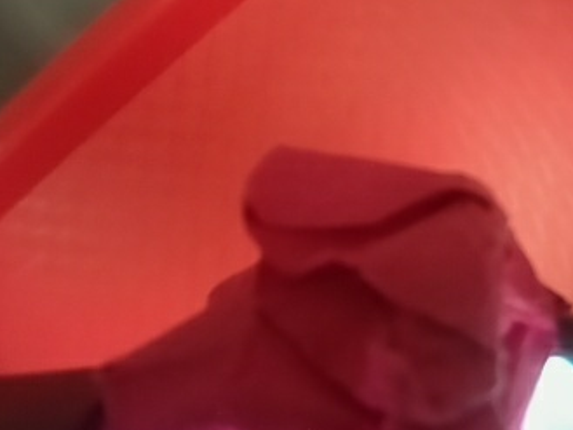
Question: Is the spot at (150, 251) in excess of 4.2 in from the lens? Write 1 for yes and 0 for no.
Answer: 1

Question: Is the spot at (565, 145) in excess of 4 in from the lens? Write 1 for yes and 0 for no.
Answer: 1

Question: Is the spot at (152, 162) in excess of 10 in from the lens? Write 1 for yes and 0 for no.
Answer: 0

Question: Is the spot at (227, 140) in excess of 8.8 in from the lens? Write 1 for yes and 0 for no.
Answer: 0

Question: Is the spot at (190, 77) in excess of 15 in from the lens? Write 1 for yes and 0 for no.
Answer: 0

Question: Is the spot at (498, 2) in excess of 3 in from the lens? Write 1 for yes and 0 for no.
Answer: 1

